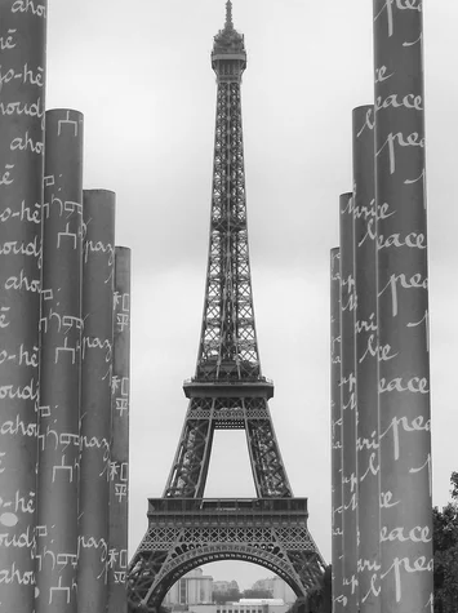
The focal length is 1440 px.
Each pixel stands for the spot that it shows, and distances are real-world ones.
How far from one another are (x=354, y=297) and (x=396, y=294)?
5955mm

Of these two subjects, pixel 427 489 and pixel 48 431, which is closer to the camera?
pixel 427 489

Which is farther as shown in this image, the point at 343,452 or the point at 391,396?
the point at 343,452

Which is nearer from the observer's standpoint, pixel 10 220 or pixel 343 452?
pixel 10 220

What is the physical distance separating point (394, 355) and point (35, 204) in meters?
5.27

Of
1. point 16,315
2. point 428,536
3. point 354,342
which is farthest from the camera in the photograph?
point 354,342

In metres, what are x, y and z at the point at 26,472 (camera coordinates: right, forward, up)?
(-2.40, 16.99, -1.97)

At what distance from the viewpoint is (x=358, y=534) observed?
20884mm

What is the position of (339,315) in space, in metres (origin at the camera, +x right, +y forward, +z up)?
(1.99, 25.81, -0.16)

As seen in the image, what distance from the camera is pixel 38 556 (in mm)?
19456

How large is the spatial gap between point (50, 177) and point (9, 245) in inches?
109

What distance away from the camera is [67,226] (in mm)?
19821

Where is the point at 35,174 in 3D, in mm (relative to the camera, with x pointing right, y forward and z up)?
(-2402, 17891, 1633)

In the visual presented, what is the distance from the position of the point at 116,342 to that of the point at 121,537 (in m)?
3.63

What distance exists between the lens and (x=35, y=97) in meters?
18.0

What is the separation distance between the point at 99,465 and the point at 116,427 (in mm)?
5177

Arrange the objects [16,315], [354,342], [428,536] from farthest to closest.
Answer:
[354,342] > [16,315] > [428,536]

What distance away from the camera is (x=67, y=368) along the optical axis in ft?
64.9

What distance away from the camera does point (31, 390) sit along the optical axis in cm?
1724

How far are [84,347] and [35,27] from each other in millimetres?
5691

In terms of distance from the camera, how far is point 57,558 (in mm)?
19379

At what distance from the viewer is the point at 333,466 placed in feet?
87.5

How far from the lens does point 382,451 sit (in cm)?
1509
